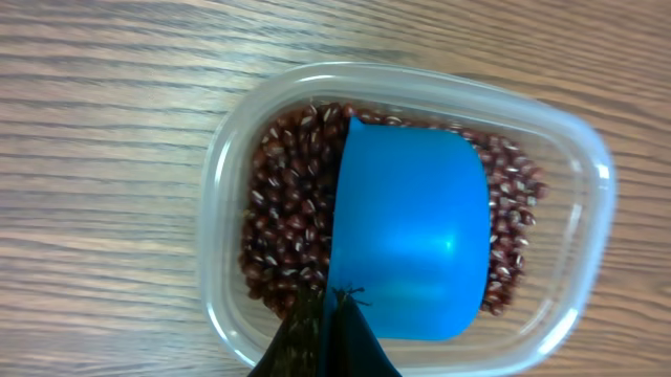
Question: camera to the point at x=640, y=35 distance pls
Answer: 20.8 cm

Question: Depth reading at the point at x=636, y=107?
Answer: 21.9 cm

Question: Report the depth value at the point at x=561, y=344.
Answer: 24.8 cm

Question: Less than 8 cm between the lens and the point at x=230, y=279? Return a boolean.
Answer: false

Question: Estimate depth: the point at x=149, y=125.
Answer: 16.7 cm

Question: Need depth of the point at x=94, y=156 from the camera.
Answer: 16.5 cm

